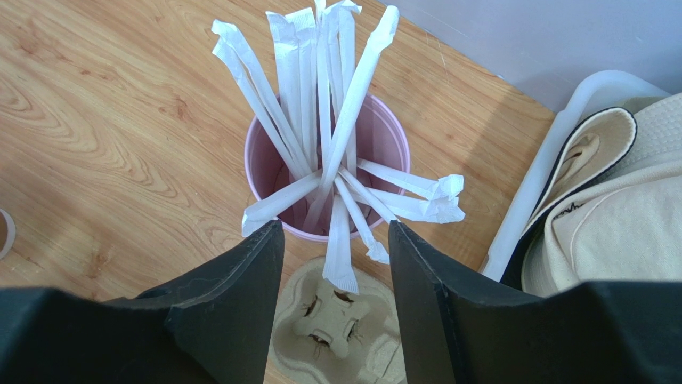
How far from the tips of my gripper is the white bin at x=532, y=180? 204 millimetres.
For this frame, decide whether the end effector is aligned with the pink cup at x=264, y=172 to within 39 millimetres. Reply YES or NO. NO.
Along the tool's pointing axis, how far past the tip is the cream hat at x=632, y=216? 39 millimetres.
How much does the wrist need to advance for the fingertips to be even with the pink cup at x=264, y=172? 89 millimetres.
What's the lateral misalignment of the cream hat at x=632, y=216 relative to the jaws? 182 millimetres right.
